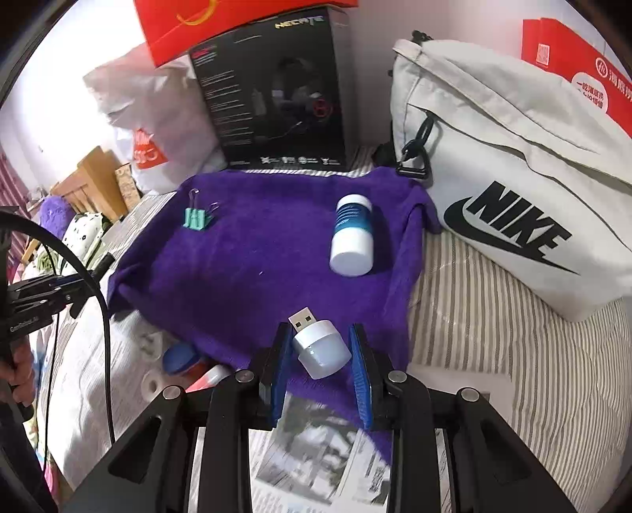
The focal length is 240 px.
compared to the purple towel at x=220, y=287, the plug at x=321, y=348 is more to the right in this shot.
toward the plug at x=321, y=348, the camera-relative depth direction for the purple towel at x=220, y=287: closer
